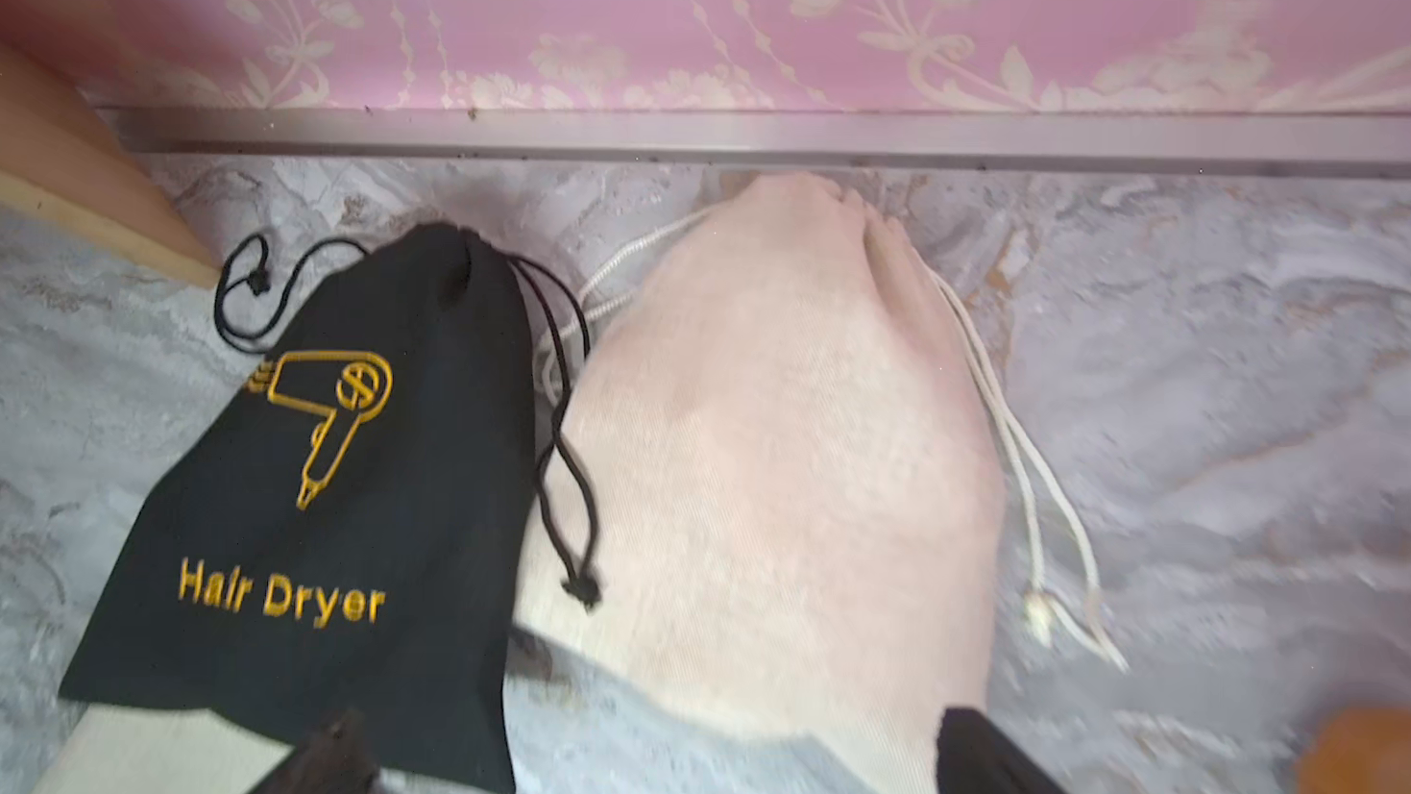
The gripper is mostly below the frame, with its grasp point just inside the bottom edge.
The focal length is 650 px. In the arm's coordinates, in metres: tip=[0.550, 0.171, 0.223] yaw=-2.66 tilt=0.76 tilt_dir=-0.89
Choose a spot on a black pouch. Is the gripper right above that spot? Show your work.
Black pouch: pixel (311, 579)
Where the gripper would land: (721, 653)
Gap right in the image: about -0.163 m
Gap up in the image: about 0.022 m
Image right, in the arm's axes = (cos(yaw), sin(yaw)) = (cos(-2.66), sin(-2.66)) = (-0.886, -0.463)
Image up, in the arm's axes = (-sin(yaw), cos(yaw)) = (0.463, -0.886)
Move = gap right * image right + gap up * image up = -0.163 * (-0.886, -0.463) + 0.022 * (0.463, -0.886) = (0.155, 0.056) m
Goal = tip + move = (0.550, 0.171) + (0.155, 0.056) = (0.705, 0.227) m
Length of the move = sqrt(0.155^2 + 0.056^2) = 0.165 m
Lined up (within 0.02 m)? 0.165 >= 0.02, so no
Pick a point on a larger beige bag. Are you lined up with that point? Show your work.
Larger beige bag: pixel (779, 434)
Where the gripper would land: (721, 653)
Gap right in the image: about 0.023 m
Gap up in the image: about 0.070 m
Image right, in the arm's axes = (cos(yaw), sin(yaw)) = (cos(-2.66), sin(-2.66)) = (-0.886, -0.463)
Image up, in the arm's axes = (-sin(yaw), cos(yaw)) = (0.463, -0.886)
Move = gap right * image right + gap up * image up = 0.023 * (-0.886, -0.463) + 0.070 * (0.463, -0.886) = (0.012, -0.073) m
Goal = tip + move = (0.550, 0.171) + (0.012, -0.073) = (0.562, 0.098) m
Length of the move = sqrt(0.012^2 + (-0.073)^2) = 0.074 m
Lined up (within 0.02 m)? 0.074 >= 0.02, so no
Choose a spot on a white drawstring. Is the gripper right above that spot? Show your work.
White drawstring: pixel (1048, 611)
Where the gripper would land: (721, 653)
Gap right in the image: about 0.127 m
Gap up in the image: about 0.012 m
Image right, in the arm's axes = (cos(yaw), sin(yaw)) = (cos(-2.66), sin(-2.66)) = (-0.886, -0.463)
Image up, in the arm's axes = (-sin(yaw), cos(yaw)) = (0.463, -0.886)
Move = gap right * image right + gap up * image up = 0.127 * (-0.886, -0.463) + 0.012 * (0.463, -0.886) = (-0.107, -0.069) m
Goal = tip + move = (0.550, 0.171) + (-0.107, -0.069) = (0.443, 0.102) m
Length of the move = sqrt((-0.107)^2 + (-0.069)^2) = 0.127 m
Lined up (within 0.02 m)? 0.127 >= 0.02, so no
